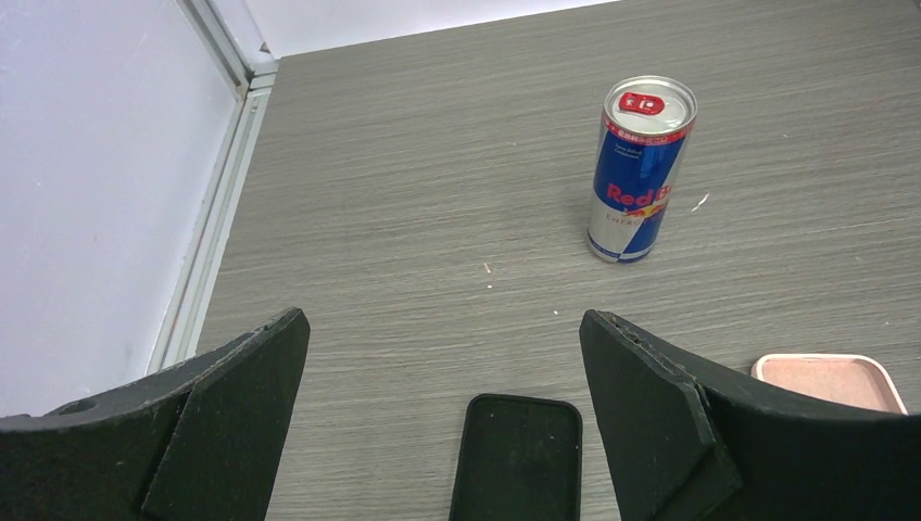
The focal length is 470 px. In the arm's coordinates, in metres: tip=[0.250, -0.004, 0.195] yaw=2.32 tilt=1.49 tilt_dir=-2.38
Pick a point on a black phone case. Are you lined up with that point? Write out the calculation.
Black phone case: at (520, 457)
Going straight down, the gripper lands at: (497, 455)
Offset right in the image ~ 0.015 m
Offset up in the image ~ -0.002 m
Image right, in the arm's axes = (cos(yaw), sin(yaw)) = (cos(2.32), sin(2.32)) = (-0.681, 0.732)
Image up, in the arm's axes = (-sin(yaw), cos(yaw)) = (-0.732, -0.681)
Move = offset right * image right + offset up * image up = 0.015 * (-0.681, 0.732) + (-0.002) * (-0.732, -0.681) = (-0.009, 0.012) m
Goal = tip + move = (0.250, -0.004) + (-0.009, 0.012) = (0.241, 0.008) m
Distance to move = sqrt((-0.009)**2 + 0.012**2) = 0.015 m
Lined up (within 0.02 m)? 0.015 < 0.02, so yes
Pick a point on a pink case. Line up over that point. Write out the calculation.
Pink case: at (830, 375)
Going straight down, the gripper lands at: (497, 455)
Offset right in the image ~ 0.216 m
Offset up in the image ~ 0.040 m
Image right, in the arm's axes = (cos(yaw), sin(yaw)) = (cos(2.32), sin(2.32)) = (-0.681, 0.732)
Image up, in the arm's axes = (-sin(yaw), cos(yaw)) = (-0.732, -0.681)
Move = offset right * image right + offset up * image up = 0.216 * (-0.681, 0.732) + 0.040 * (-0.732, -0.681) = (-0.176, 0.131) m
Goal = tip + move = (0.250, -0.004) + (-0.176, 0.131) = (0.074, 0.127) m
Distance to move = sqrt((-0.176)**2 + 0.131**2) = 0.219 m
Lined up already (within 0.02 m)? 0.219 >= 0.02, so no
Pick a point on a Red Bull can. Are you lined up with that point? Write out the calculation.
Red Bull can: at (640, 167)
Going straight down, the gripper lands at: (497, 455)
Offset right in the image ~ 0.101 m
Offset up in the image ~ 0.136 m
Image right, in the arm's axes = (cos(yaw), sin(yaw)) = (cos(2.32), sin(2.32)) = (-0.681, 0.732)
Image up, in the arm's axes = (-sin(yaw), cos(yaw)) = (-0.732, -0.681)
Move = offset right * image right + offset up * image up = 0.101 * (-0.681, 0.732) + 0.136 * (-0.732, -0.681) = (-0.168, -0.019) m
Goal = tip + move = (0.250, -0.004) + (-0.168, -0.019) = (0.082, -0.023) m
Distance to move = sqrt((-0.168)**2 + (-0.019)**2) = 0.169 m
Lined up (within 0.02 m)? 0.169 >= 0.02, so no
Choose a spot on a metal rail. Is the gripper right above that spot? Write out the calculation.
Metal rail: at (211, 232)
Going straight down, the gripper lands at: (497, 455)
Offset right in the image ~ -0.278 m
Offset up in the image ~ 0.225 m
Image right, in the arm's axes = (cos(yaw), sin(yaw)) = (cos(2.32), sin(2.32)) = (-0.681, 0.732)
Image up, in the arm's axes = (-sin(yaw), cos(yaw)) = (-0.732, -0.681)
Move = offset right * image right + offset up * image up = -0.278 * (-0.681, 0.732) + 0.225 * (-0.732, -0.681) = (0.025, -0.357) m
Goal = tip + move = (0.250, -0.004) + (0.025, -0.357) = (0.275, -0.361) m
Distance to move = sqrt(0.025**2 + (-0.357)**2) = 0.358 m
Lined up (within 0.02 m)? 0.358 >= 0.02, so no
